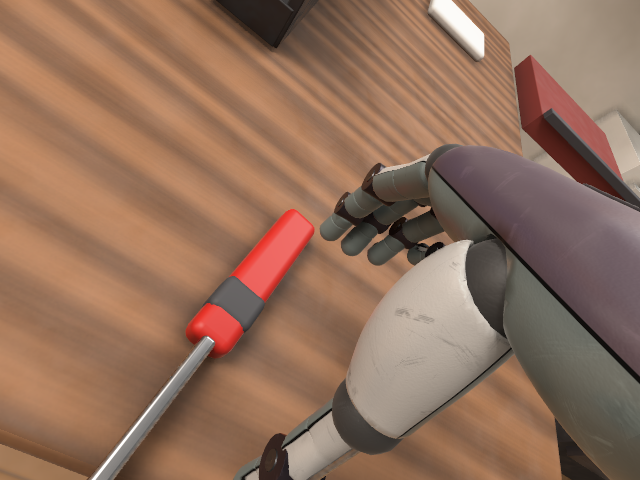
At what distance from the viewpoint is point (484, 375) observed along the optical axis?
84mm

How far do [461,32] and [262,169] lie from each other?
2.392 ft

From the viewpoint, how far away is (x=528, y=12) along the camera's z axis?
5.357ft

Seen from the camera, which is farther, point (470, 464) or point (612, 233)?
point (470, 464)

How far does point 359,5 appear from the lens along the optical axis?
2.135ft

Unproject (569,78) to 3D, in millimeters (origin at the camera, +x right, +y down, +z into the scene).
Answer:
(1181, -765, 1774)

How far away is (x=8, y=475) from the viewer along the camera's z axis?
0.678 meters

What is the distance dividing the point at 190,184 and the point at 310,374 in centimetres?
17.9

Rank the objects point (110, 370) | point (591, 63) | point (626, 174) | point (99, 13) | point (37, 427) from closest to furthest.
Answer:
point (37, 427), point (110, 370), point (99, 13), point (626, 174), point (591, 63)

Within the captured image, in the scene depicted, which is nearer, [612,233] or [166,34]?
[612,233]

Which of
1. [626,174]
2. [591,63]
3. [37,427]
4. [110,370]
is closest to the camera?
[37,427]

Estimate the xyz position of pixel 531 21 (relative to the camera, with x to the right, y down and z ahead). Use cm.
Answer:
(93.3, -96.4, 165.3)

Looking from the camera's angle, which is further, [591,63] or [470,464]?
[591,63]

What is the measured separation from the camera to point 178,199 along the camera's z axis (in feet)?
0.960

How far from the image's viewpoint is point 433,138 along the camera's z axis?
1.918ft

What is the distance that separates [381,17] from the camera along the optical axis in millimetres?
682

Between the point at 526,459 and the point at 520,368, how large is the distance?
0.099 m

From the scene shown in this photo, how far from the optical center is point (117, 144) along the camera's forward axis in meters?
0.284

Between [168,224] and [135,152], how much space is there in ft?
0.212

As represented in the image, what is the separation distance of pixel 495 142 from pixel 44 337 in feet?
2.475

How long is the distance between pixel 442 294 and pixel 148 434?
8.26 inches

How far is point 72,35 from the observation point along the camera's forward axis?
304 mm

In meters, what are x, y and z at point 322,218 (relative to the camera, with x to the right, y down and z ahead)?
(0.002, -0.021, 0.372)
